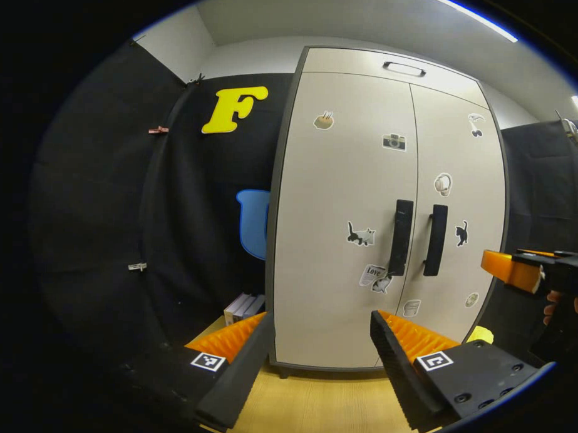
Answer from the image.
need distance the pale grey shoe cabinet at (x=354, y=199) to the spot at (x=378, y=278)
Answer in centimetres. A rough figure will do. 17 cm.
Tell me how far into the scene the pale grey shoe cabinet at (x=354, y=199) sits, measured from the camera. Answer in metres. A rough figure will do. 0.34 m.
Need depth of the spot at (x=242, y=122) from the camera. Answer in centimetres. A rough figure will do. 80 cm.
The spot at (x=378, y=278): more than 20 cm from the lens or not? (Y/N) Y.
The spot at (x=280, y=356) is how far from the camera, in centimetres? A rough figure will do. 38 cm.
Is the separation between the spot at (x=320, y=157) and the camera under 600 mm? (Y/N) Y.
